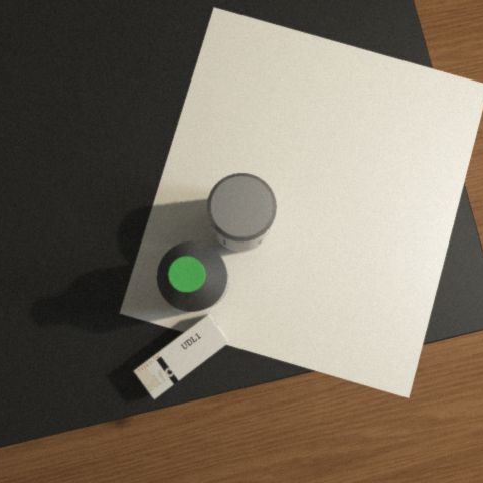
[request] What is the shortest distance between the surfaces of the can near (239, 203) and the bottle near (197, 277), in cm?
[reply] ~1.4 centimetres.
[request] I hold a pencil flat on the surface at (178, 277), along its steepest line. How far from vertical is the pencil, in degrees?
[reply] ~90°.
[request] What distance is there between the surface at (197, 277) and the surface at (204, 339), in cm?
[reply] ~15.2 centimetres.
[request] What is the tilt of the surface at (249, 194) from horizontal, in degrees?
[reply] ~0°.
